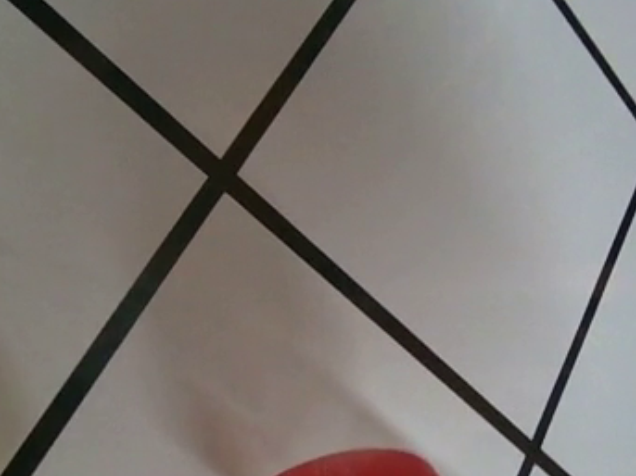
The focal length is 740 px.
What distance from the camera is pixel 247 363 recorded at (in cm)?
13.0

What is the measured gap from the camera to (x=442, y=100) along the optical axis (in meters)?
0.163

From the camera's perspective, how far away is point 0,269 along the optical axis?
109 millimetres

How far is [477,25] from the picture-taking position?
0.172 metres

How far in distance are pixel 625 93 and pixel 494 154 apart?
5.9 centimetres

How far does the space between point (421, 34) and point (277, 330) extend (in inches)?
2.89

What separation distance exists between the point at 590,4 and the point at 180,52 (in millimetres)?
122

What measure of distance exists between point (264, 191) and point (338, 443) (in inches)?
1.98

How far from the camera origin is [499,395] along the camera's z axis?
0.543 feet

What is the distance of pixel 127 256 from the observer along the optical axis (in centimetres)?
12.0

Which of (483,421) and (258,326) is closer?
(258,326)

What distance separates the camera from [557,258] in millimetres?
181

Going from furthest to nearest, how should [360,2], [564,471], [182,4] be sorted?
[564,471], [360,2], [182,4]

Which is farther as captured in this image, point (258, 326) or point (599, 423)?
point (599, 423)

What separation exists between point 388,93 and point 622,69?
0.087 m

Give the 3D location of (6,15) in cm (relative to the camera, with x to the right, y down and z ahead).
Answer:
(-4.7, -3.3, 11.4)

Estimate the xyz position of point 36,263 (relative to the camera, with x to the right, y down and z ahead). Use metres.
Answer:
(-0.043, 0.004, 0.112)

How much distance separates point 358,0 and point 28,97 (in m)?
0.070

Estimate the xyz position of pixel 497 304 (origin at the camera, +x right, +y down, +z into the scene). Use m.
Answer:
(0.042, 0.016, 0.168)

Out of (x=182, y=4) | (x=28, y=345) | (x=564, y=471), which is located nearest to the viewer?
(x=28, y=345)

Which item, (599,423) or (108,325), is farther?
(599,423)

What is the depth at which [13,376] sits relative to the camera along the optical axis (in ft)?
0.357

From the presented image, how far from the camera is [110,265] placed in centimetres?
11.8
